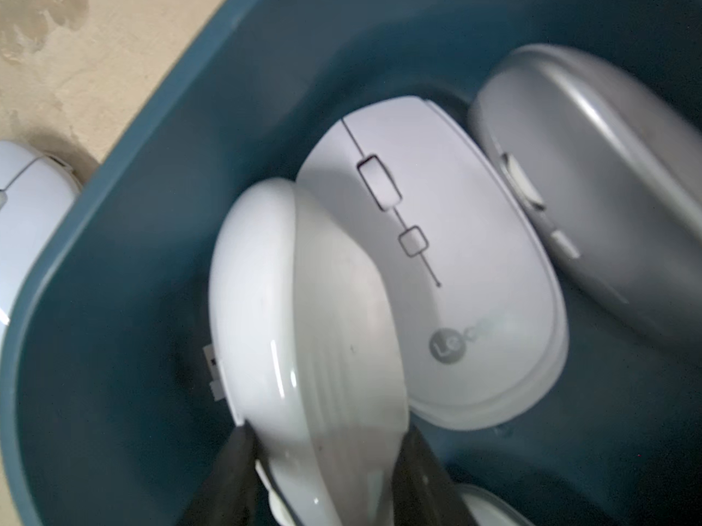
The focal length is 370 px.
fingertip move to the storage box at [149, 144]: Left: 3.9 centimetres / up: 7.0 centimetres / forward: 1.6 centimetres
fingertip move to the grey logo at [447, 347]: Right: 3.4 centimetres / up: 1.6 centimetres / forward: 1.9 centimetres
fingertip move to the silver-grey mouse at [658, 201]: Right: 6.8 centimetres / up: 6.1 centimetres / forward: 1.0 centimetres
